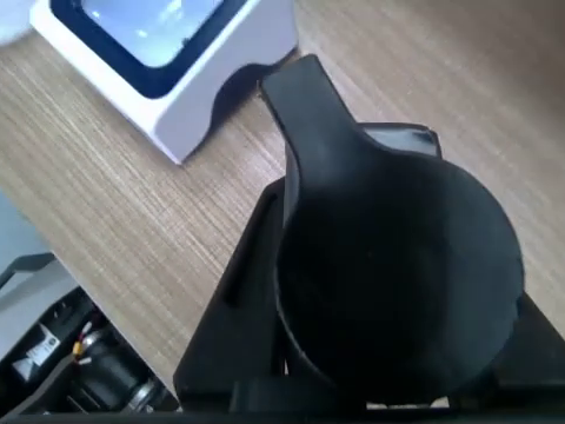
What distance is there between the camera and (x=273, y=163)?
23.1cm

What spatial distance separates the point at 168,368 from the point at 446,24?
265 millimetres

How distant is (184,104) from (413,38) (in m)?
0.148

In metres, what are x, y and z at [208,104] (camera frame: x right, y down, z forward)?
(-0.038, -0.056, 0.204)

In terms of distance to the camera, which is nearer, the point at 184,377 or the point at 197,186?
the point at 184,377

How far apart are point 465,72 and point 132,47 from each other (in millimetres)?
188

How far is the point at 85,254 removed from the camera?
237mm

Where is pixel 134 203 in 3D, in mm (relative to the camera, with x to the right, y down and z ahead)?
(-87, -5, 238)

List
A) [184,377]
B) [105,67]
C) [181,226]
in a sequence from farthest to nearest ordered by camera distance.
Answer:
[181,226] > [105,67] > [184,377]

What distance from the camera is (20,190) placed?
248 mm

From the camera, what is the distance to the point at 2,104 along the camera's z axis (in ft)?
0.848

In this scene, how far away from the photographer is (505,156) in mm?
216

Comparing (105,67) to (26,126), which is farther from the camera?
(26,126)

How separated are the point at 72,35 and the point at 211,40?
72mm

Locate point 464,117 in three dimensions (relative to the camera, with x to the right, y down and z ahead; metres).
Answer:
(0.110, -0.057, 0.222)

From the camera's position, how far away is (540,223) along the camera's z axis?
20.8 cm

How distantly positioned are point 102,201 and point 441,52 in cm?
22.7

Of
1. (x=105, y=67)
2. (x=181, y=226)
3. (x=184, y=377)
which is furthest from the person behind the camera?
(x=181, y=226)

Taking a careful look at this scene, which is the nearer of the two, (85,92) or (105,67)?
(105,67)

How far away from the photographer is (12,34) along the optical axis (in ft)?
0.804

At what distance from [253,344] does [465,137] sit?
19.8cm

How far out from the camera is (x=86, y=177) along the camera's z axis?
0.244 meters

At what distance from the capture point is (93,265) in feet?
0.771
